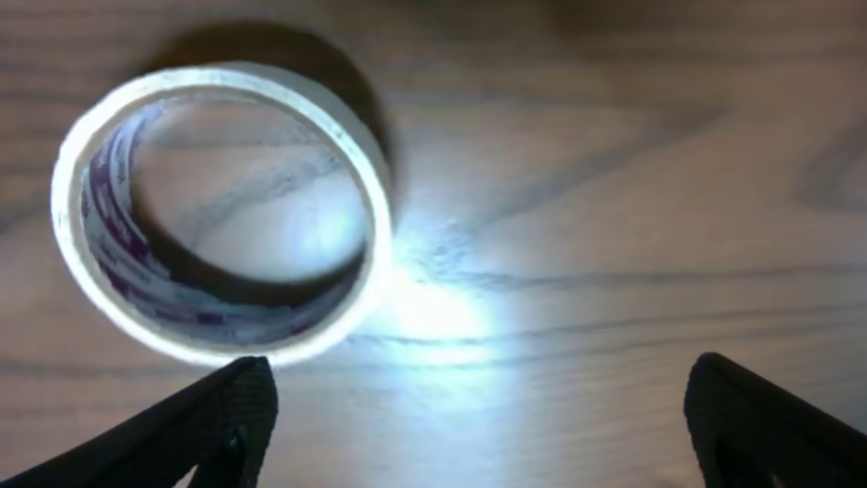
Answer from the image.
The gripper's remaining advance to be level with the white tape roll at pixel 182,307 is 0.060 metres.
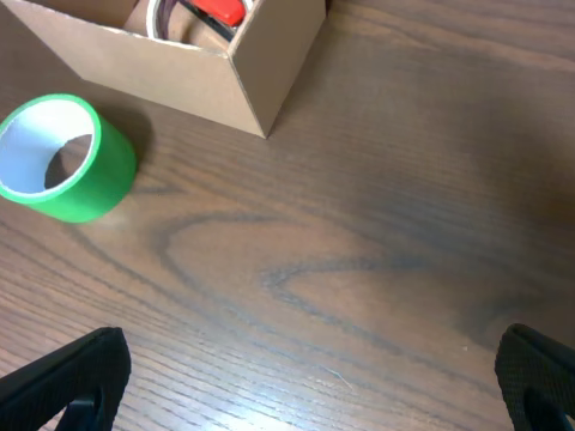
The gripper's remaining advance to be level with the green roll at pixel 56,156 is 0.250 metres.
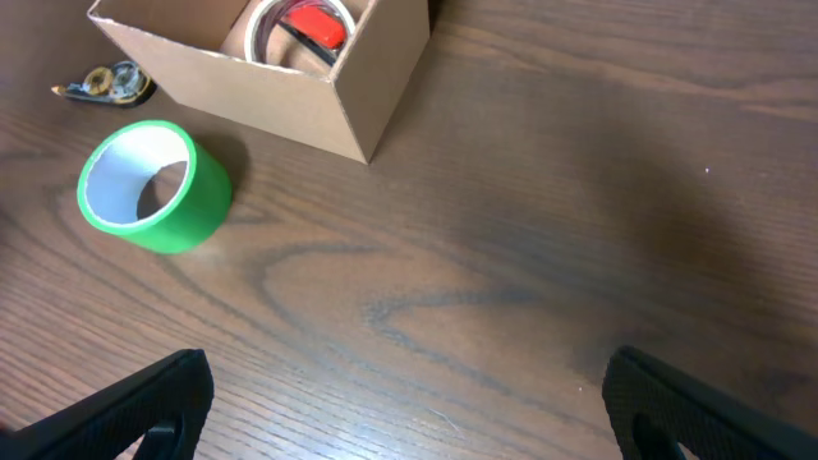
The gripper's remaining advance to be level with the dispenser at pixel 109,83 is 0.319 metres.
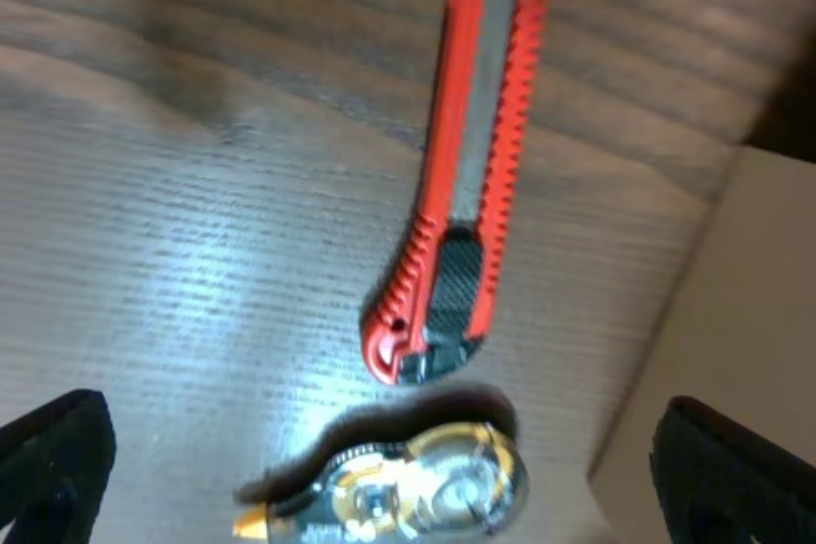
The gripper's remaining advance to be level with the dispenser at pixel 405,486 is 0.061 metres.
